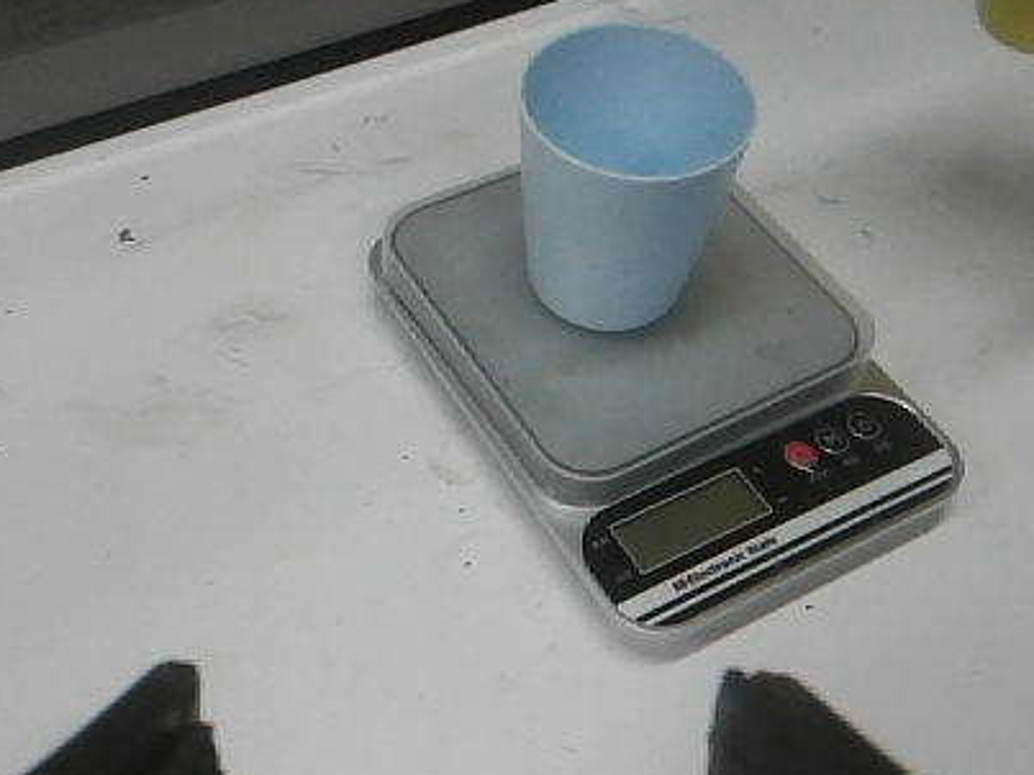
<question>How long would the cup be if I held it up to a ruler?
(A) 4.0 inches
(B) 1.8 inches</question>
<answer>A</answer>
<question>Could a parallel gripper set to 2 inches close around the cup?
(A) No
(B) Yes</question>
<answer>A</answer>
<question>How far is the scale at (x=660, y=370) located from the cup at (x=635, y=178)?
(A) 3.4 inches
(B) 1.8 inches</question>
<answer>A</answer>
<question>What depth does the camera see the scale at?
(A) 48.2 inches
(B) 34.3 inches
(C) 24.4 inches
(D) 17.3 inches</question>
<answer>D</answer>
